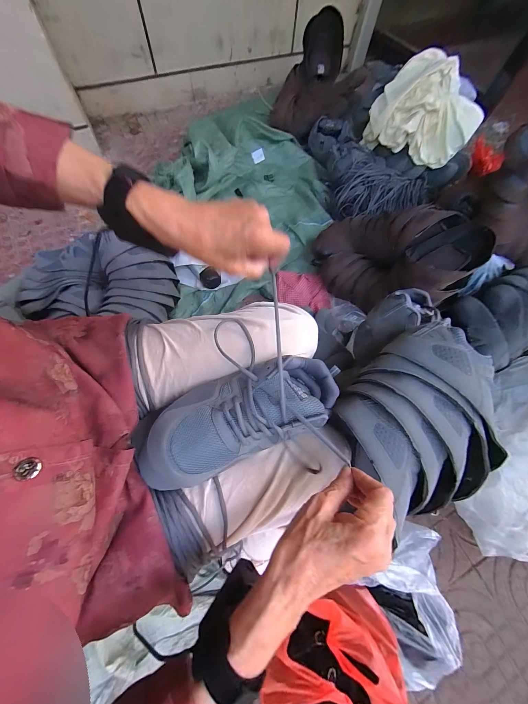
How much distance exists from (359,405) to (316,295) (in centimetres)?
57.5

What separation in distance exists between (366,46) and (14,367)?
6.764 feet

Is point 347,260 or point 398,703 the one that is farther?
point 347,260

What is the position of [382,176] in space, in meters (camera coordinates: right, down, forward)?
(0.426, -0.633, 0.930)

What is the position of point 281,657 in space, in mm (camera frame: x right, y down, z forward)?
(32, 555, 469)

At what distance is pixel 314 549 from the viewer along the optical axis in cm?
20.8

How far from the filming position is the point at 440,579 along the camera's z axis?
2.077 ft

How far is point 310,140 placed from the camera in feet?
3.411

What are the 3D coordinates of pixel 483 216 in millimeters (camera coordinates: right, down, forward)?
(650, -401, 765)

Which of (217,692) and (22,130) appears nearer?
(217,692)

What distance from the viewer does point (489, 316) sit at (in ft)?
2.147

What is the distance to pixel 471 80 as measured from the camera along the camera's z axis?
106.5 cm

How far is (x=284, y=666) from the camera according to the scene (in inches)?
18.20

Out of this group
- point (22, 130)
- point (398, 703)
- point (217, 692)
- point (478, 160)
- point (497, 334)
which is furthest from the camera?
point (478, 160)

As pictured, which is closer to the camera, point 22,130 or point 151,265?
point 22,130

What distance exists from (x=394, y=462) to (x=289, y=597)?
0.174 m

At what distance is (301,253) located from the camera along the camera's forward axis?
3.110 feet

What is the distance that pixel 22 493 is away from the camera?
18.0cm

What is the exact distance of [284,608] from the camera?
0.198 meters

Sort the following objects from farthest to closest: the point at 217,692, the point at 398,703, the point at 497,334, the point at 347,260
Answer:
the point at 347,260
the point at 497,334
the point at 398,703
the point at 217,692

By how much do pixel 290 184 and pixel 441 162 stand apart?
0.554 metres

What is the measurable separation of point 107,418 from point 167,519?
0.438 feet

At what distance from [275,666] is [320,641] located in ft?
0.303
